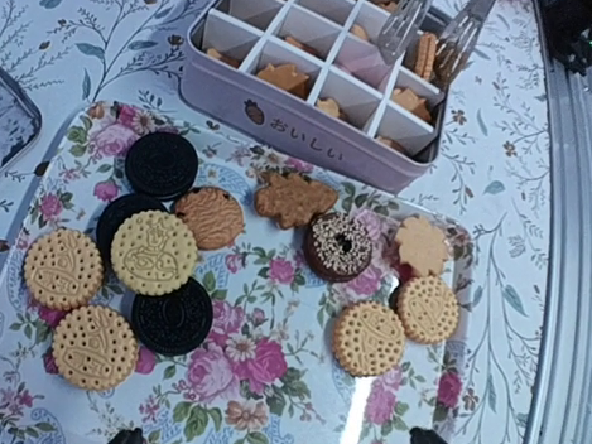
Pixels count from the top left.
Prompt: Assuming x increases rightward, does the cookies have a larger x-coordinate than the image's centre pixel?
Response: no

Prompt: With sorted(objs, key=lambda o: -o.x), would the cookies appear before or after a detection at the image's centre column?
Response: after

